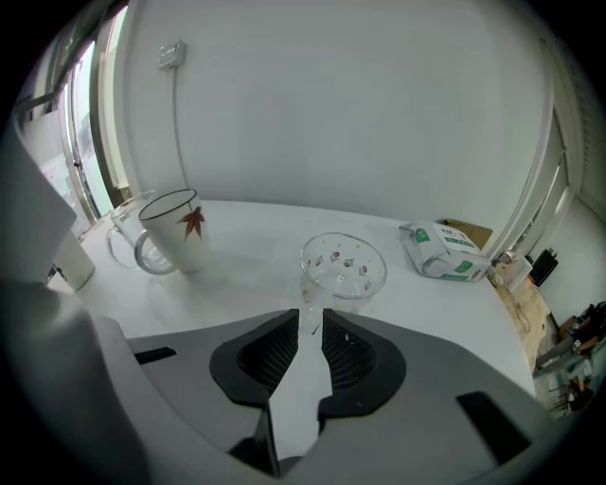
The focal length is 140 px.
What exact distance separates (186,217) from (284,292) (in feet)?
0.455

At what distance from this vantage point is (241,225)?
256 mm

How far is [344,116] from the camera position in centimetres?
31.0

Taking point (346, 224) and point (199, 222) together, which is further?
point (346, 224)

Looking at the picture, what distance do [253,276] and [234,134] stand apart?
1.381 feet

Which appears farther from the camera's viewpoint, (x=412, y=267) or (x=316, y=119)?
(x=316, y=119)

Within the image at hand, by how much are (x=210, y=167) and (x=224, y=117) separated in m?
0.164

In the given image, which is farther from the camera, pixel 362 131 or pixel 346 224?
pixel 362 131

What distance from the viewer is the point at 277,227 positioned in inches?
10.14

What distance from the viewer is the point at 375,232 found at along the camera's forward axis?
265 millimetres

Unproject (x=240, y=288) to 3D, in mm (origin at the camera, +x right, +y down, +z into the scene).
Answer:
(-80, 57, 159)

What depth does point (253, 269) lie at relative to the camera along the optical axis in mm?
182

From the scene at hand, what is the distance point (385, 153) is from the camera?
0.365 m

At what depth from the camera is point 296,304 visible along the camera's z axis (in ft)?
0.490

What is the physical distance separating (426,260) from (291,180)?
1.320 feet

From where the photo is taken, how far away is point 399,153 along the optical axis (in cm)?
36.0

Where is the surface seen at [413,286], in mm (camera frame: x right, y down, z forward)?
(148, 64, 169)
